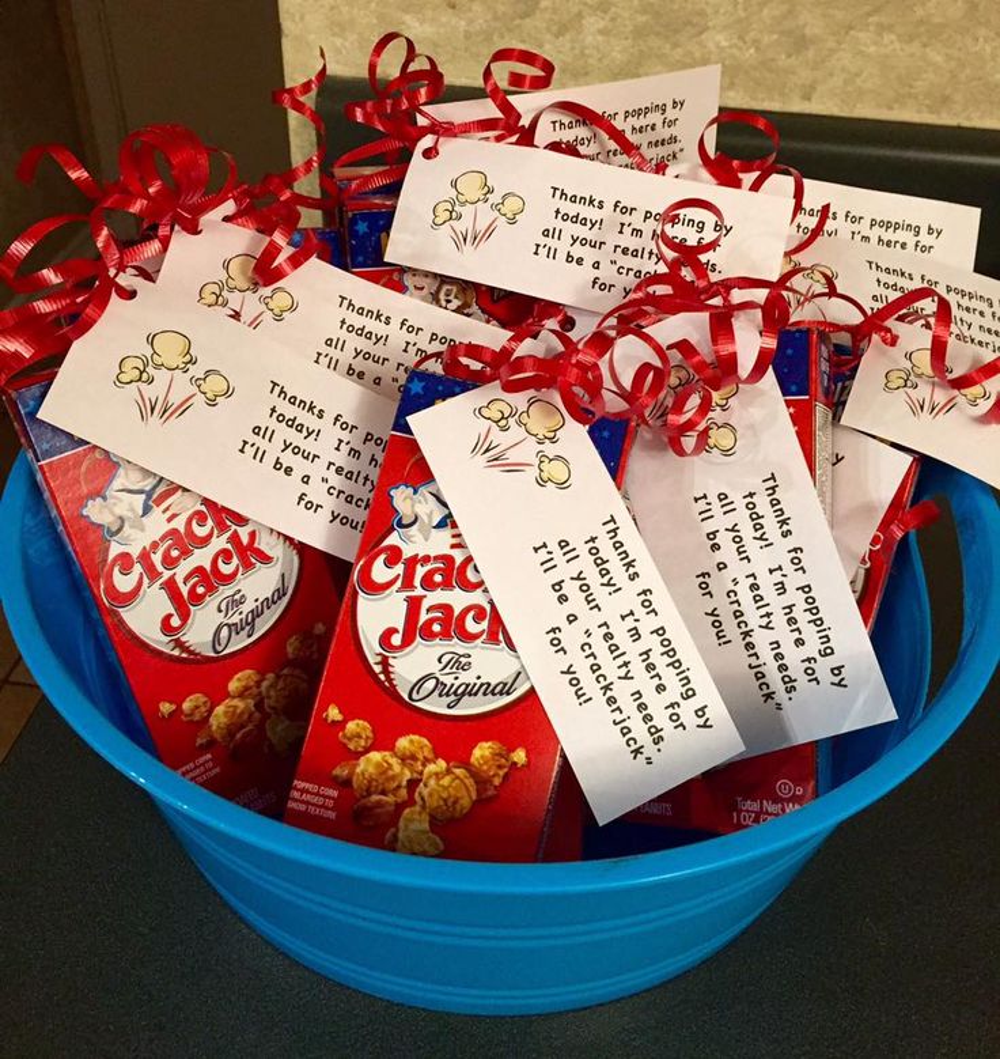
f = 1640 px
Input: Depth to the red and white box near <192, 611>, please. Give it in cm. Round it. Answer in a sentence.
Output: I'd say 45 centimeters.
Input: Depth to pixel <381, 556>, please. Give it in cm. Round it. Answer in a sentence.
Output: I'd say 42 centimeters.
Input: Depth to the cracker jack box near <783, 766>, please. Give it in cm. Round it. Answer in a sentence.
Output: I'd say 45 centimeters.
